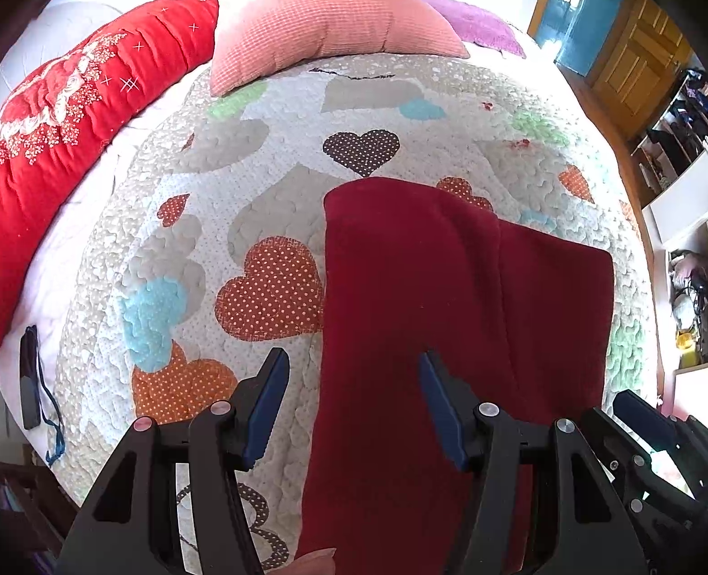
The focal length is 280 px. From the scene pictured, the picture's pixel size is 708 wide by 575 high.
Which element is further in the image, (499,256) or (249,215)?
(249,215)

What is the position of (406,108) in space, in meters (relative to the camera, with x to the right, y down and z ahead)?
(0.063, -0.213, 0.277)

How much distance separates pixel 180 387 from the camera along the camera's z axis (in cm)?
18.3

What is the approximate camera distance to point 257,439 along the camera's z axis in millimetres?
73

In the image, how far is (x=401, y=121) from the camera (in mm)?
269

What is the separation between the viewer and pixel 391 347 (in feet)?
0.429

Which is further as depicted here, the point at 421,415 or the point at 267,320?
the point at 267,320

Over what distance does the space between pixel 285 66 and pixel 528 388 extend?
466 mm

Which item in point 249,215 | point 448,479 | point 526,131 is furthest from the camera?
point 526,131

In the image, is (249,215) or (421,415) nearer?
(421,415)

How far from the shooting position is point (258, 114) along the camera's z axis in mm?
282

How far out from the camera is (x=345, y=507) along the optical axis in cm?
11.1

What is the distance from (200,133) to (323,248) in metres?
0.252

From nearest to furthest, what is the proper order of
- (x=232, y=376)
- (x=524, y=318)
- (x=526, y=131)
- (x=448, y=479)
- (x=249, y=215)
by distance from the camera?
(x=448, y=479) < (x=524, y=318) < (x=232, y=376) < (x=249, y=215) < (x=526, y=131)

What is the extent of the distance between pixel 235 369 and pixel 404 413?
13.1 centimetres

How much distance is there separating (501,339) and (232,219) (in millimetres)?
236

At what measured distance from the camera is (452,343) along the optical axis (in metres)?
0.133

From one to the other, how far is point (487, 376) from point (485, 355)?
1.2 centimetres

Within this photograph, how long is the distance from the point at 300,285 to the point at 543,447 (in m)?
0.186

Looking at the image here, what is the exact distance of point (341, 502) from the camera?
113mm

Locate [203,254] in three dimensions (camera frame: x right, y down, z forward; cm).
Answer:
(-13.5, -3.0, 22.3)

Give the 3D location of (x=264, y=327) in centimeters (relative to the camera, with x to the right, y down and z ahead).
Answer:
(-6.6, 3.0, 19.8)

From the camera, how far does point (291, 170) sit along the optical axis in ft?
0.824
